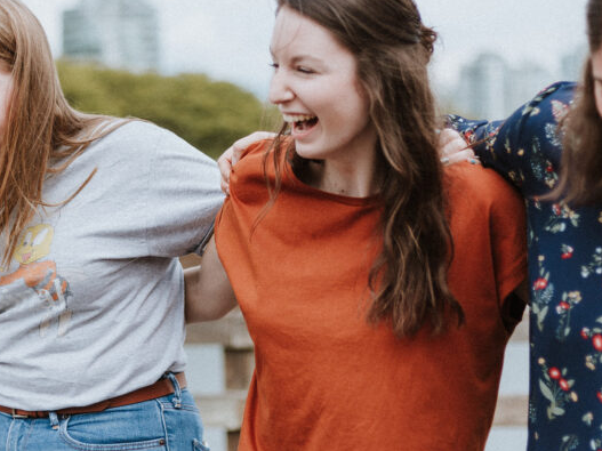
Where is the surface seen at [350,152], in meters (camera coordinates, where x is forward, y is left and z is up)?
(1.75, -0.07, 0.11)

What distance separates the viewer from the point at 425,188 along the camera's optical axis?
1678 millimetres

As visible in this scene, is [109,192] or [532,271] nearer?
[532,271]

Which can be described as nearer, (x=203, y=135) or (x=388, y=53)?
(x=388, y=53)

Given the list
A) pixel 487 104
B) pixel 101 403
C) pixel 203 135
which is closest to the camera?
pixel 101 403

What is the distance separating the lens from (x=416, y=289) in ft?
5.31

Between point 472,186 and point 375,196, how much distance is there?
137mm

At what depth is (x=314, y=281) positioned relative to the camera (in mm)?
1721

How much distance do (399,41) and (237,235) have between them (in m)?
0.39

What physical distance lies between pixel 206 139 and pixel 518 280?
57505 mm

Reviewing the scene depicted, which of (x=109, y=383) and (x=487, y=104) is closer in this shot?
(x=109, y=383)

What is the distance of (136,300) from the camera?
192cm

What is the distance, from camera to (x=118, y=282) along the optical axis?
190 centimetres

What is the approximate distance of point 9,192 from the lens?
1.88 meters

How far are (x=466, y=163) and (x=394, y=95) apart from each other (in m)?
0.14

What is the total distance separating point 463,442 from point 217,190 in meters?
0.58

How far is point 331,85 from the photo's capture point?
1659 millimetres

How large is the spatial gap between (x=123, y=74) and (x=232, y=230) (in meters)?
57.3

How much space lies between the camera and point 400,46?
5.58 ft

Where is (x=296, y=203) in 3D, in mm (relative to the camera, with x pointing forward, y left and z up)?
(1766, 7, 32)

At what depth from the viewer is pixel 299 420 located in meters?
1.75

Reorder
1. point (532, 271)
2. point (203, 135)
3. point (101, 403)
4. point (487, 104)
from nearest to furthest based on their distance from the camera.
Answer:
point (532, 271)
point (101, 403)
point (203, 135)
point (487, 104)

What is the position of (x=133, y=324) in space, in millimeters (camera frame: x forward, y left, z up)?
(1901, 268, -159)
